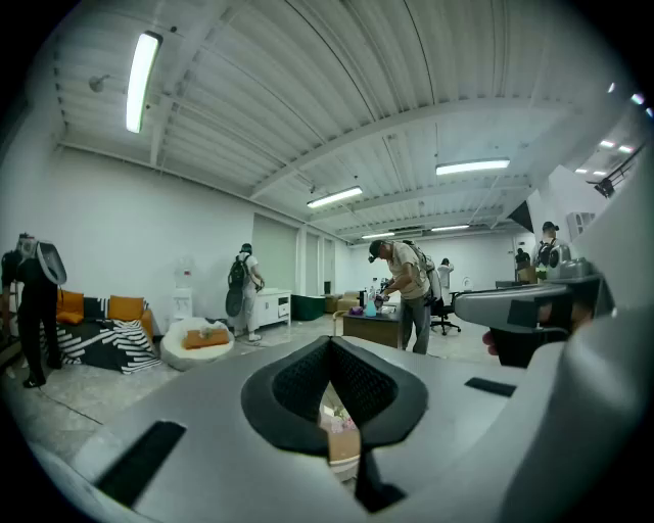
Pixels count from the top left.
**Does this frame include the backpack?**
Yes

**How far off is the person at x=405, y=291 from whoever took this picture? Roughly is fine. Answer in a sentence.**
I'd estimate 5 ft.

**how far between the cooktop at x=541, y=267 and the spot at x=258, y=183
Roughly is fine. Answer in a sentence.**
I don't see any cooktop in this image.

